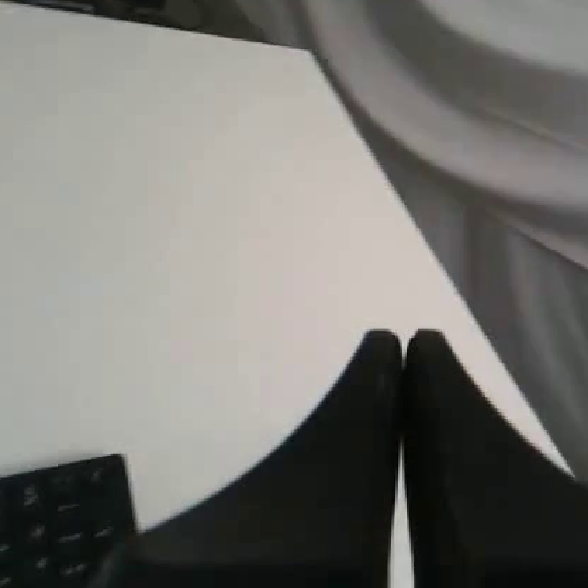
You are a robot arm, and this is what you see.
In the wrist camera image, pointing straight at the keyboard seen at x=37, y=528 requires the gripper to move down.
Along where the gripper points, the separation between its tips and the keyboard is twenty-three centimetres.
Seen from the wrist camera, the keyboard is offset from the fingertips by twenty-one centimetres left.
